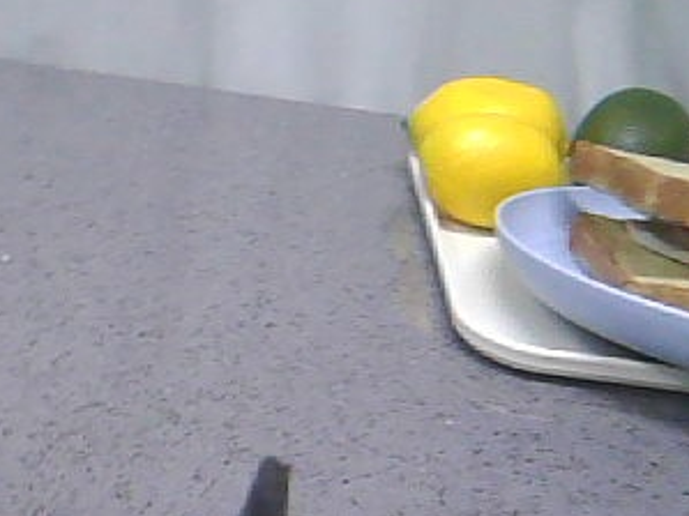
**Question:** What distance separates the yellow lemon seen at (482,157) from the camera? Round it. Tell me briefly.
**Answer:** 57 centimeters from the camera.

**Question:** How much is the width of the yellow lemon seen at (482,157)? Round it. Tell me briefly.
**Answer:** Somewhere near 6 centimeters.

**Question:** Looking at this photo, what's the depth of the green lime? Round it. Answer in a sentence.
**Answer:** The depth is 62 centimeters.

